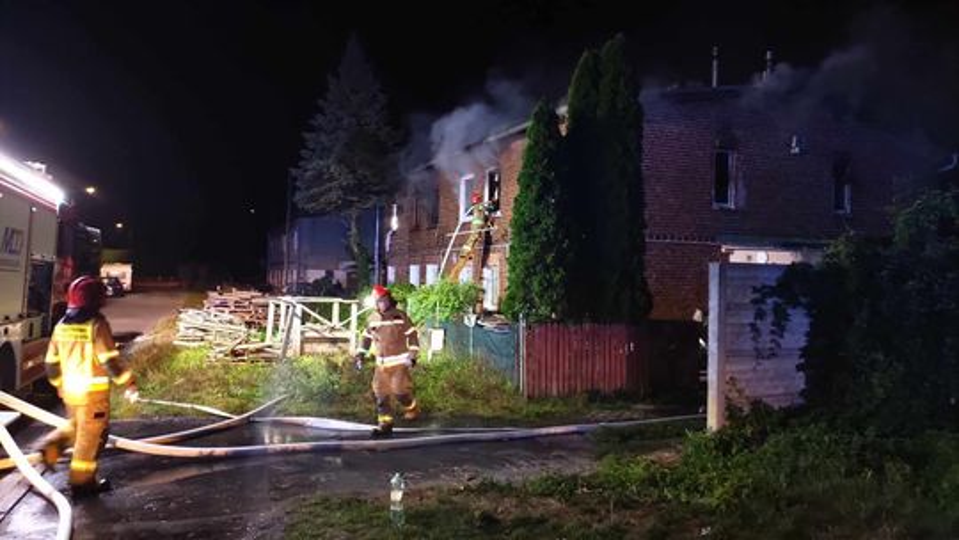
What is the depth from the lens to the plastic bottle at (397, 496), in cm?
546.9
